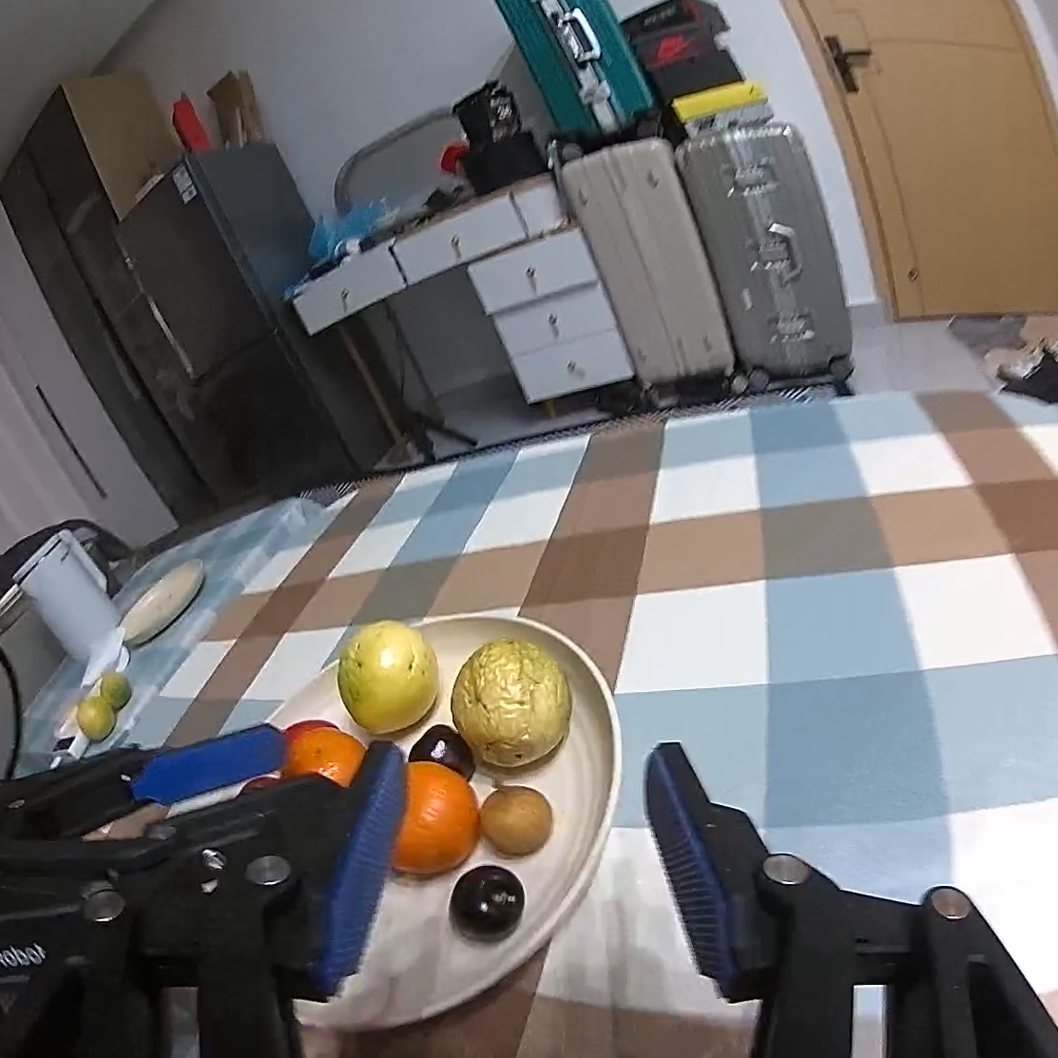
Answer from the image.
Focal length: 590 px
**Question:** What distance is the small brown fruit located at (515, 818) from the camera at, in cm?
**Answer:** about 18.7 centimeters

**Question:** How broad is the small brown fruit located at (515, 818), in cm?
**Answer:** about 2.5 centimeters

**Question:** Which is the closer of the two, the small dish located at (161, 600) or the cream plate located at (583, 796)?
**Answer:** the cream plate

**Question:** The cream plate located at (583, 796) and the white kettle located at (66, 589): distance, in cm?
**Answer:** about 109.0 centimeters

